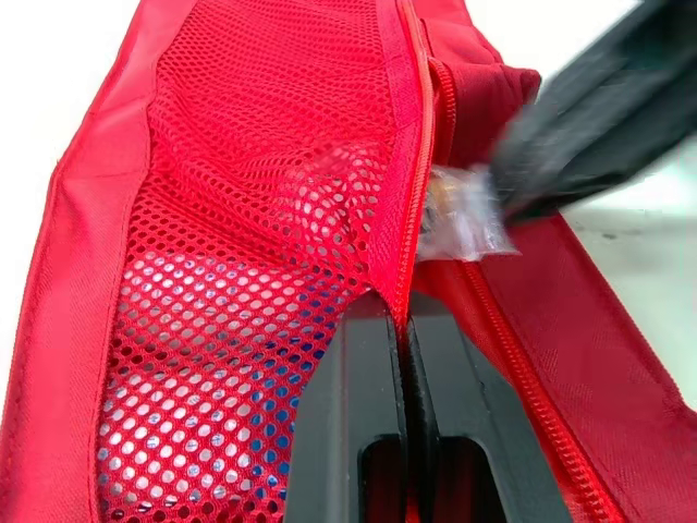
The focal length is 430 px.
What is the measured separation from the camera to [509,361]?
106 mm

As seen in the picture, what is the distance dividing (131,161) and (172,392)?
8.9cm

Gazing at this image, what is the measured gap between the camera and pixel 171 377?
0.099 m

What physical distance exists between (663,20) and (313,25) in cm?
12.6

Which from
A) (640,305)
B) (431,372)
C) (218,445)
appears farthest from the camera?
(640,305)

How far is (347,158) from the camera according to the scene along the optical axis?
0.123 metres

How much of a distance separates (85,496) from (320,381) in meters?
0.060

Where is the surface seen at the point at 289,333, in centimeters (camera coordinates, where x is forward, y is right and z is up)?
(10.3, -1.5, -1.7)

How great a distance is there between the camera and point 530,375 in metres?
0.105

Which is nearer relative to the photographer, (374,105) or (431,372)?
(431,372)

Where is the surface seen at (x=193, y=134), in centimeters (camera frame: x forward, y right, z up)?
(14.6, -5.4, 4.4)

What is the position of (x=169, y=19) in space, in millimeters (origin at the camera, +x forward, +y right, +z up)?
(196, -84, 113)

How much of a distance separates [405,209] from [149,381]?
2.77 inches

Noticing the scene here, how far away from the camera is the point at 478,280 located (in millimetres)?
113

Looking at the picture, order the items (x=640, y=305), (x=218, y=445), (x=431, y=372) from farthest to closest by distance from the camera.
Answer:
(x=640, y=305) → (x=218, y=445) → (x=431, y=372)

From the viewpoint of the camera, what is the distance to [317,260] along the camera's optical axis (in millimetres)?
110

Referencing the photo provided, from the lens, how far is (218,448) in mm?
88

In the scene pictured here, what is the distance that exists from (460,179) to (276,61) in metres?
0.092

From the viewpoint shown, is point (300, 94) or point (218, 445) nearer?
point (218, 445)

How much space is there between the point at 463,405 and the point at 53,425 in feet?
0.307

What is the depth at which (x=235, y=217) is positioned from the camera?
12.4cm

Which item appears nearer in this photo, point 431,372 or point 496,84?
point 431,372

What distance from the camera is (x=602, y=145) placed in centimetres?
9.7
